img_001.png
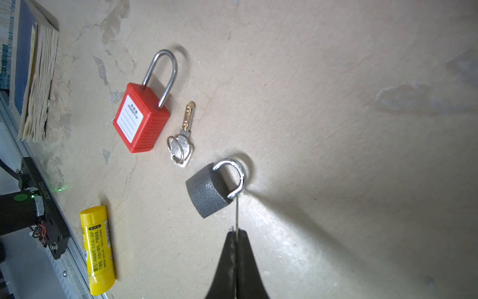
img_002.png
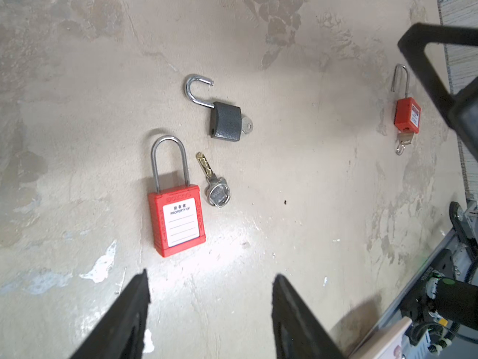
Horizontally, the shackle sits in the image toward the left.
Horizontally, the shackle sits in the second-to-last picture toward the left.
